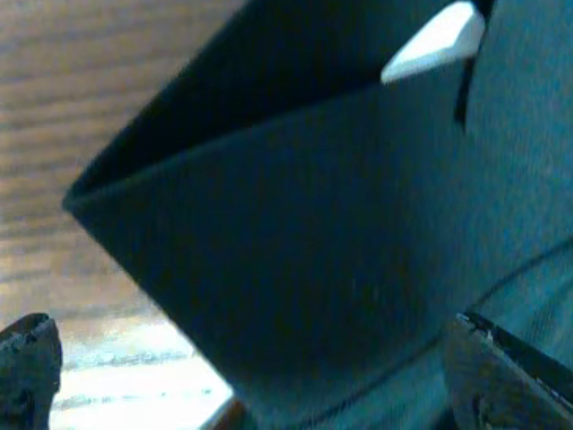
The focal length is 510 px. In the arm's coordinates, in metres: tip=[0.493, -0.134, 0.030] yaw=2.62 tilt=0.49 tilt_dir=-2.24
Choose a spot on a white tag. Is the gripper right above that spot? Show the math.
White tag: pixel (435, 41)
Going straight down, the gripper lands at: (245, 313)
Error right in the image ≈ 0.047 m
Error up in the image ≈ 0.065 m
Image right, in the arm's axes = (cos(yaw), sin(yaw)) = (cos(2.62), sin(2.62)) = (-0.867, 0.498)
Image up, in the arm's axes = (-sin(yaw), cos(yaw)) = (-0.498, -0.867)
Move = error right * image right + error up * image up = 0.047 * (-0.867, 0.498) + 0.065 * (-0.498, -0.867) = (-0.073, -0.033) m
Target = tip + move = (0.493, -0.134) + (-0.073, -0.033) = (0.420, -0.167) m
Length of the move = sqrt((-0.073)^2 + (-0.033)^2) = 0.080 m
Lined up (within 0.02 m)? 0.080 >= 0.02, so no
